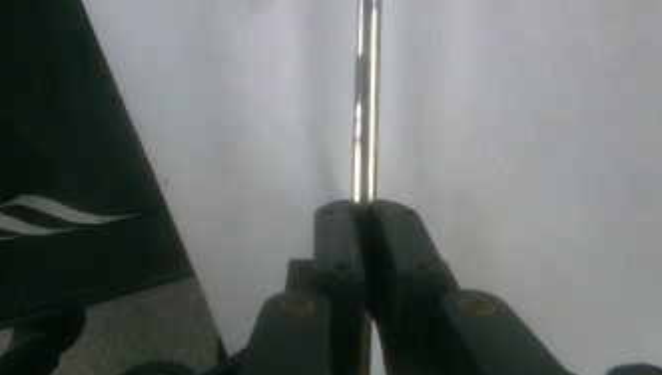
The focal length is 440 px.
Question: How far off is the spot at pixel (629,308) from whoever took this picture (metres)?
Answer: 0.142m.

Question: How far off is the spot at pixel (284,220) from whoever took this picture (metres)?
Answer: 0.138m.

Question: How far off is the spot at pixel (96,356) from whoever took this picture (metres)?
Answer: 0.736m.

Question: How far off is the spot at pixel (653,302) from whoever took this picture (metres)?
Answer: 0.142m.

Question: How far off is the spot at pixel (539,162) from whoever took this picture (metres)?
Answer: 0.136m.

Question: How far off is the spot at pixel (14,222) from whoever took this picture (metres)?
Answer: 0.263m.

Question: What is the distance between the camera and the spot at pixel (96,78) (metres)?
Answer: 0.197m.

